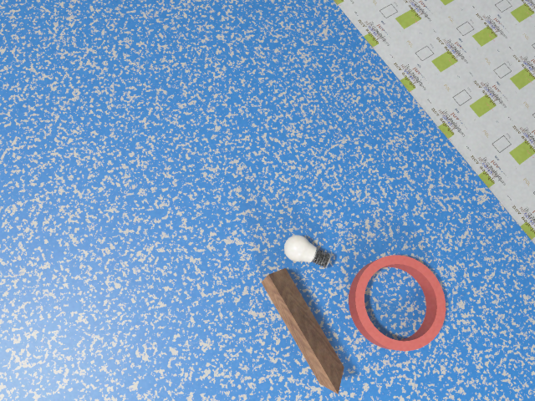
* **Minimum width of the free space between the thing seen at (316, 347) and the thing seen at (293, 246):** 0.4 inches
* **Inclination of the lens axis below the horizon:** 73 deg
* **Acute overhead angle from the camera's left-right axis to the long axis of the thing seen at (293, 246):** 22 deg
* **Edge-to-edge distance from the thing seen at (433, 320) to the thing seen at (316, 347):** 1.3 inches
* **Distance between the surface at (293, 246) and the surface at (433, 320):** 6.3 inches
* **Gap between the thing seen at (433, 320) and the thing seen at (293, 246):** 1.3 inches
